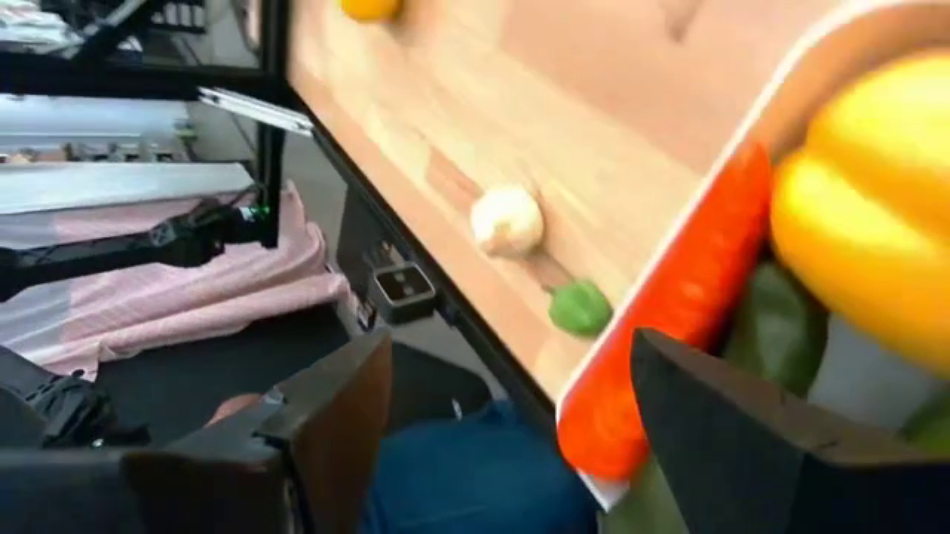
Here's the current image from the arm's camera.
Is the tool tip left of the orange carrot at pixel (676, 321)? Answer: yes
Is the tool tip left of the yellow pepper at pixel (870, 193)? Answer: yes
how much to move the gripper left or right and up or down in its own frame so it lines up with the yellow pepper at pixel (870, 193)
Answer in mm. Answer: 83 mm to the right / 33 mm up
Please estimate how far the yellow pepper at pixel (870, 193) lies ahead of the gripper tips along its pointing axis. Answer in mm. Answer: 16 mm
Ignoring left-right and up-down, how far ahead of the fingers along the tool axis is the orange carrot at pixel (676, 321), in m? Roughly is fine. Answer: 0.05 m
